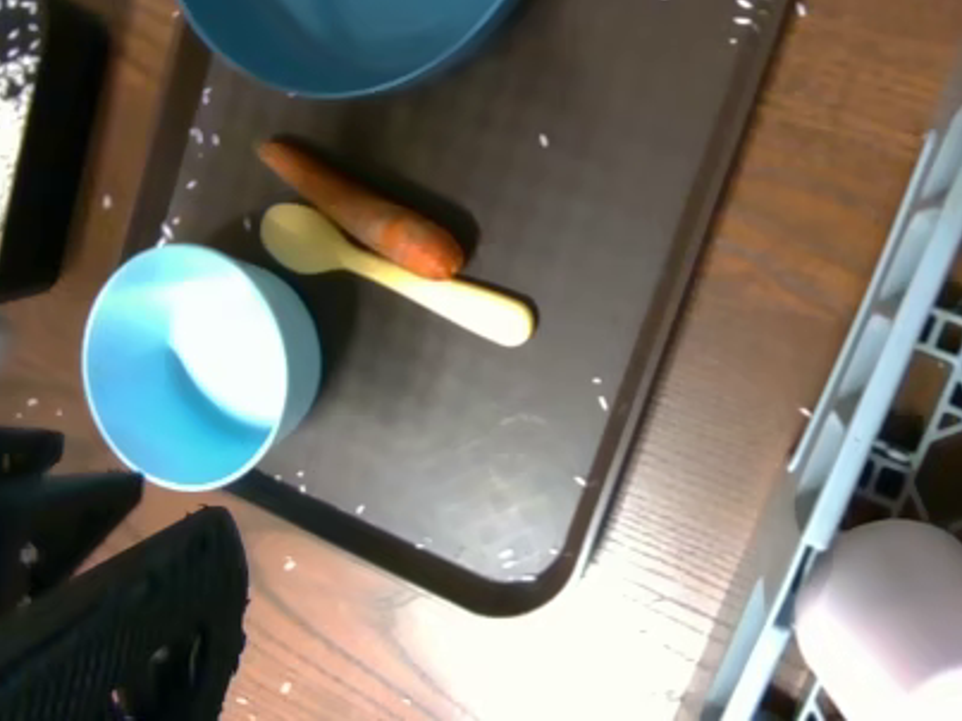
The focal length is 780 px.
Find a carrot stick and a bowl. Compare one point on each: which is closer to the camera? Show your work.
Carrot stick: at (390, 227), depth ≈ 36.5 cm
Bowl: at (204, 354), depth ≈ 41.8 cm
Compare the depths: 36.5 < 41.8
Answer: carrot stick
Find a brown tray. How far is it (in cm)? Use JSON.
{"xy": [559, 149], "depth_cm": 37.0}
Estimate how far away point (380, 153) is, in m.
0.39
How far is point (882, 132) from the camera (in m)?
0.34
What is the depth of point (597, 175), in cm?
36.6
